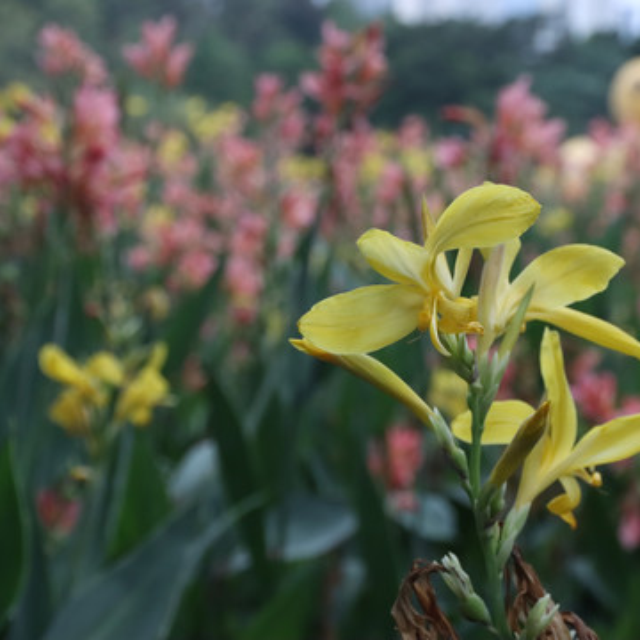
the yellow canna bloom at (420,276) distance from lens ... 0.696 metres
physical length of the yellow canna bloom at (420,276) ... 0.112 metres
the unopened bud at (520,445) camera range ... 0.684 metres
